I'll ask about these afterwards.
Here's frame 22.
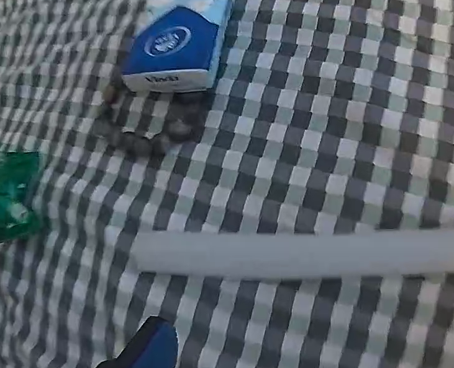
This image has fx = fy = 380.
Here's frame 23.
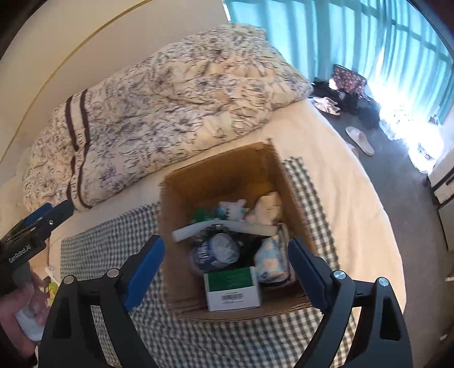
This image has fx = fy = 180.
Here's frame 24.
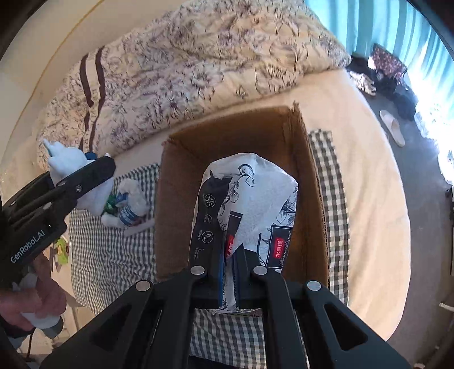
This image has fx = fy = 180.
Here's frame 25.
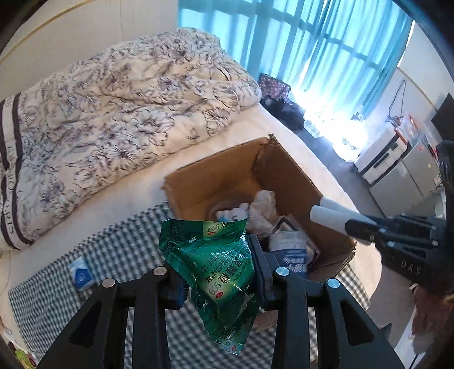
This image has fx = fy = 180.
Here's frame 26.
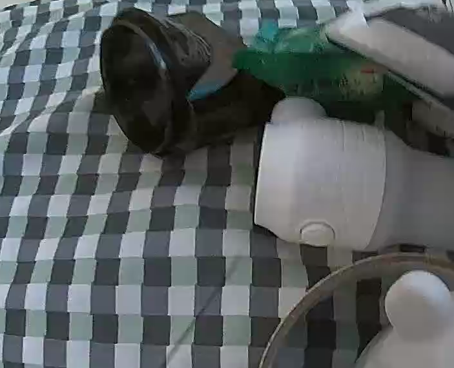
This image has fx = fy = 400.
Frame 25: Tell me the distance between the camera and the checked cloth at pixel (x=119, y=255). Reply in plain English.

From the look of it, the checked cloth at pixel (x=119, y=255) is 32.8 cm from the camera.

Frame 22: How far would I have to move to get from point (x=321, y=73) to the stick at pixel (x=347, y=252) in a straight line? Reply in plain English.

Measured in 3D, the distance from point (x=321, y=73) to the stick at pixel (x=347, y=252) is 9.5 cm.

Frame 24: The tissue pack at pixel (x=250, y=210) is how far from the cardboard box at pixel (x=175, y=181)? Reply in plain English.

The vector from the cardboard box at pixel (x=175, y=181) to the tissue pack at pixel (x=250, y=210) has a length of 24.0 cm.

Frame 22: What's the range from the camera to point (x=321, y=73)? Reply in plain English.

The z-distance from the camera to point (x=321, y=73) is 19.3 cm.

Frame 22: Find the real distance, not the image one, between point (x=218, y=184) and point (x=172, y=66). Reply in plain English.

Between point (x=218, y=184) and point (x=172, y=66), the distance is 6.6 cm.

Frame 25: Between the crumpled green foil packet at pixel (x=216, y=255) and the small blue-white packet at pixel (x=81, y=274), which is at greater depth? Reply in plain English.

Looking at the crumpled green foil packet at pixel (x=216, y=255) and the small blue-white packet at pixel (x=81, y=274), the one further back is the small blue-white packet.

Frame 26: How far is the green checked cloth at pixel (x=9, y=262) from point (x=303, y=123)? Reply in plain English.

Measured in 3D, the distance from the green checked cloth at pixel (x=9, y=262) to point (x=303, y=123) is 11.7 cm.

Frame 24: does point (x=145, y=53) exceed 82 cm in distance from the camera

No

